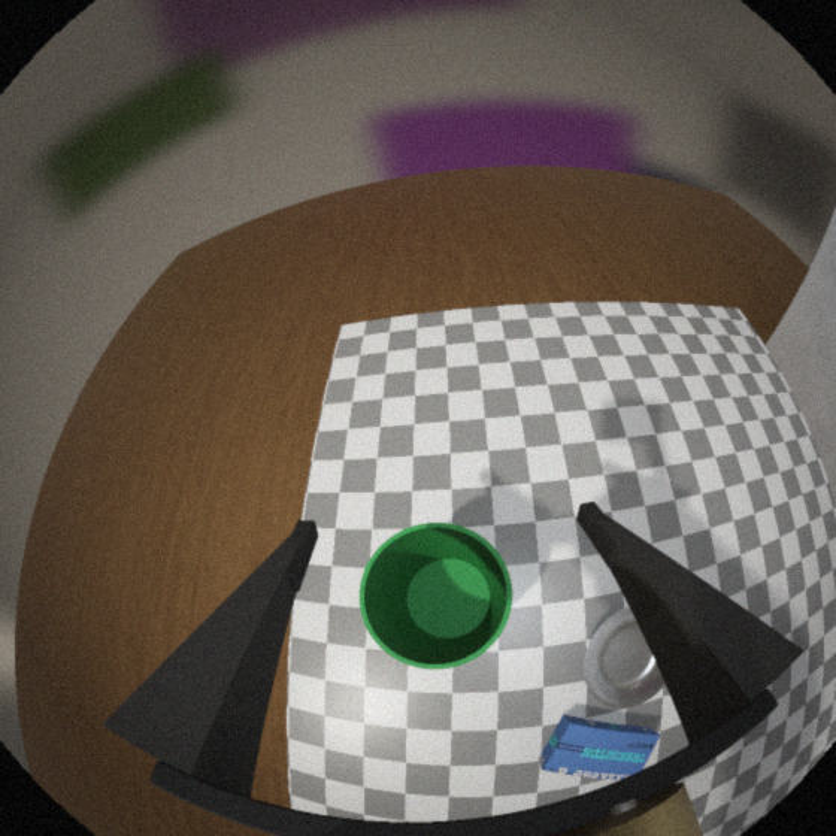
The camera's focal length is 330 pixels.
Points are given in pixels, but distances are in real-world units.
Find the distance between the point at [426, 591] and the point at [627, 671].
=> 0.17 m
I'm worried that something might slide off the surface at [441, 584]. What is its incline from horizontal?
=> 0 deg
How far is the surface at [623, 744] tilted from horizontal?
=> 0 deg
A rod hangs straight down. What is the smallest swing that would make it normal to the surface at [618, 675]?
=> 1 deg
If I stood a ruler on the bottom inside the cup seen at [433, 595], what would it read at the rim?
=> 0.08 m
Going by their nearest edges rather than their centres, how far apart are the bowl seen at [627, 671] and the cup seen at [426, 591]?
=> 0.07 m
